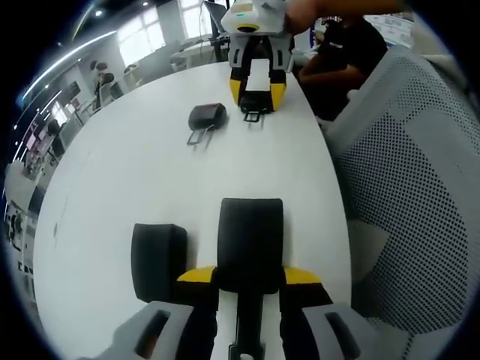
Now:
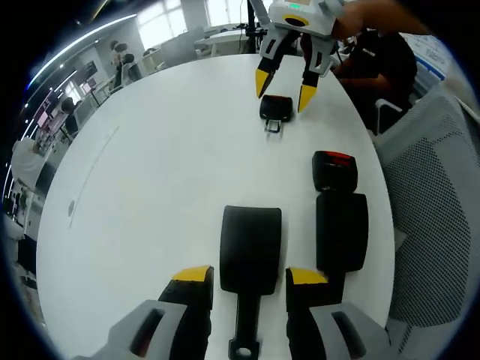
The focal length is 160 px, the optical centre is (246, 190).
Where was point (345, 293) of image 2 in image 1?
[266, 316]
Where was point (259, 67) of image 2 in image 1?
moved
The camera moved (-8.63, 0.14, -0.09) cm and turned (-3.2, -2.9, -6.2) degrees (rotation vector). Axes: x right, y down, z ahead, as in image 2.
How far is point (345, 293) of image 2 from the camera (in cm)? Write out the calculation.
In image 1: (266, 316)
Lens distortion: too large to triangulate
Depth ≈ 11.0 cm
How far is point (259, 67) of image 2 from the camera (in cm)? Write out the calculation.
In image 1: it moved, so can't triangulate
Depth ≈ 18.4 cm
